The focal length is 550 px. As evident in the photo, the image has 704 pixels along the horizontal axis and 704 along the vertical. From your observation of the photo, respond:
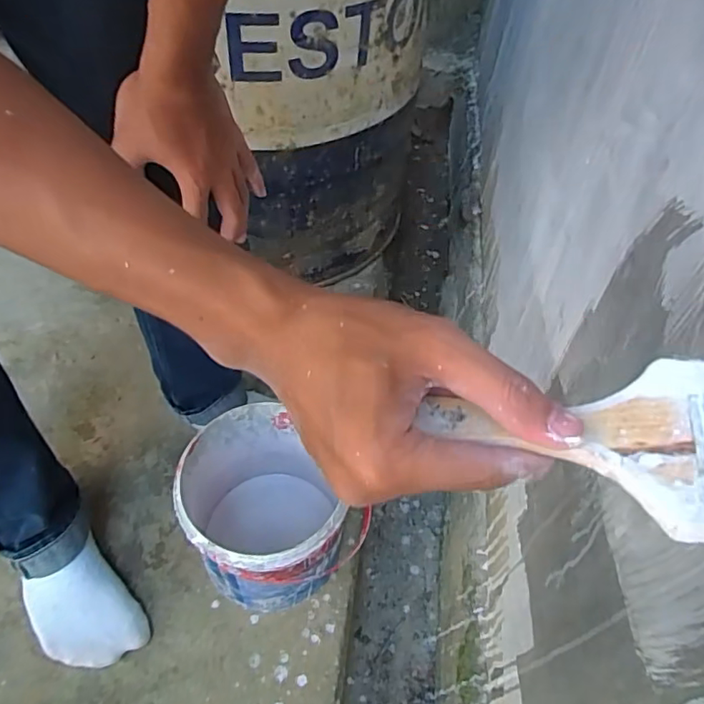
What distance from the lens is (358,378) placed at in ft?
0.669

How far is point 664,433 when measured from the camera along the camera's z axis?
0.201 metres

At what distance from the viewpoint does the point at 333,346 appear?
0.210 metres

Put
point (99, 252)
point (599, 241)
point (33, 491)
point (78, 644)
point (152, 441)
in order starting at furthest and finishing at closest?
1. point (152, 441)
2. point (78, 644)
3. point (33, 491)
4. point (599, 241)
5. point (99, 252)

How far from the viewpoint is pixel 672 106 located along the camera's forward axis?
0.356 meters

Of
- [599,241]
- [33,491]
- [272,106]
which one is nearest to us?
[599,241]

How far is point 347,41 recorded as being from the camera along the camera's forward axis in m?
0.700

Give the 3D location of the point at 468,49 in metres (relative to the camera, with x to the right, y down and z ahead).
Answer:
(0.323, -0.842, 1.534)

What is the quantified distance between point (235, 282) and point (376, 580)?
0.699m

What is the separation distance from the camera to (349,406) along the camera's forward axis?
202mm

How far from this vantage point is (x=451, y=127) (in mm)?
1562

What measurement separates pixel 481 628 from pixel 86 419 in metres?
0.613

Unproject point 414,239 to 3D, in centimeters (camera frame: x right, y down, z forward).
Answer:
(14.7, -26.4, 129.3)

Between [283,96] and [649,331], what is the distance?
56.3cm

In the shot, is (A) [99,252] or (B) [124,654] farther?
(B) [124,654]

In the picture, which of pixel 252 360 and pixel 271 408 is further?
pixel 271 408

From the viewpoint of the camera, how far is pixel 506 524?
609 millimetres

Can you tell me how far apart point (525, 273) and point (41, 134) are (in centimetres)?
56.5

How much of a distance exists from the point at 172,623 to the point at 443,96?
4.911ft

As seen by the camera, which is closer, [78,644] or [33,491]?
[33,491]

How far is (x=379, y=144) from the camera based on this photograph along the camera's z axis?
0.867m

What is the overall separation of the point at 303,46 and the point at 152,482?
0.602 meters

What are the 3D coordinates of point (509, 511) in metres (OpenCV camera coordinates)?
(0.171, 0.173, 0.596)
